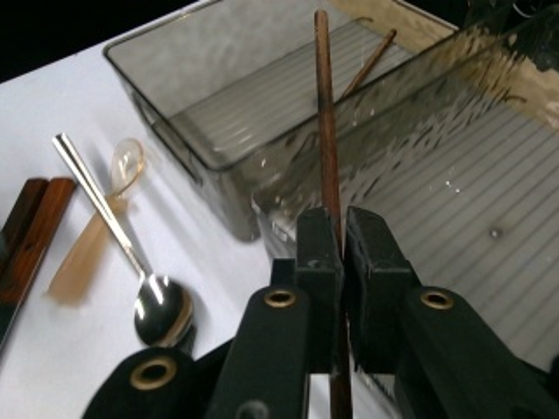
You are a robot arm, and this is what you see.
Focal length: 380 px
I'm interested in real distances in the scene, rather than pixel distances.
The Euclidean distance from pixel x=95, y=194 to pixel x=297, y=39 measures 230mm.
Pixel x=95, y=194 has a depth from the camera of 275mm.
Of the two, pixel x=367, y=219 and pixel x=79, y=290, the one nearest the camera is pixel x=367, y=219.
Measured from the camera, pixel x=42, y=273 is 259mm away.
The depth at pixel x=173, y=164 is 303mm.
The camera's distance to pixel x=63, y=159 comes out to 289mm.
Pixel x=297, y=39 sits 362mm from the camera.
